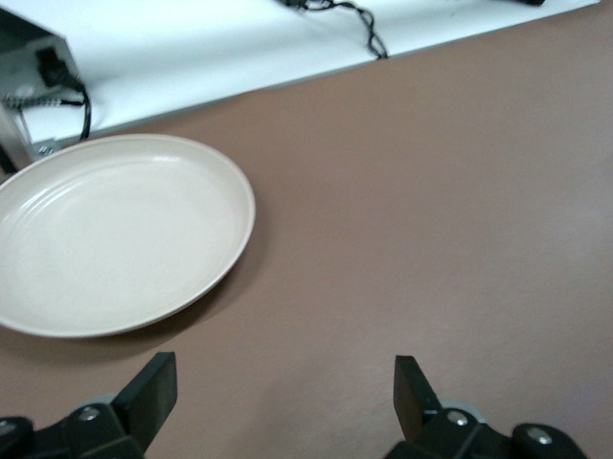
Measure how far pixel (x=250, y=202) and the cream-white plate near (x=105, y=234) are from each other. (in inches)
~4.6in

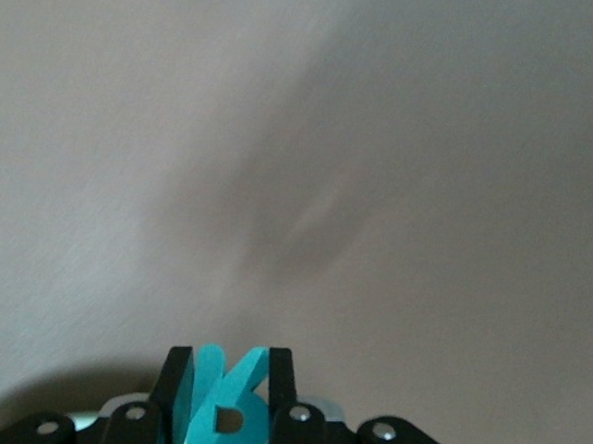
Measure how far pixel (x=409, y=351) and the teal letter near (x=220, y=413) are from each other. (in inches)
~4.1in

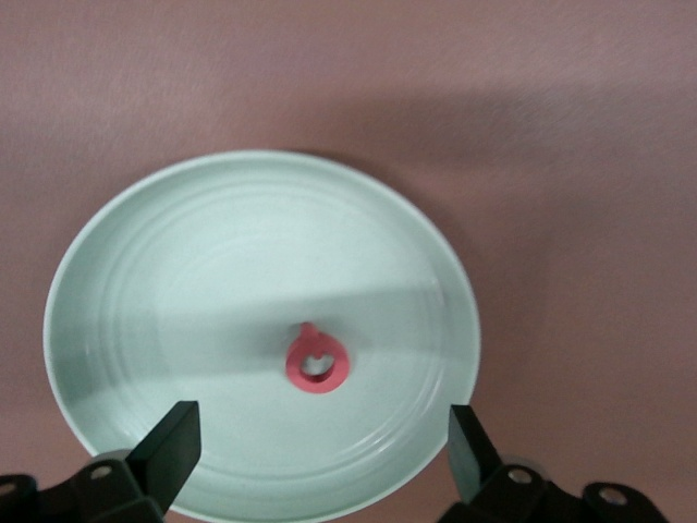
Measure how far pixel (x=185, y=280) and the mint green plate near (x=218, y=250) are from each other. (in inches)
~0.9in

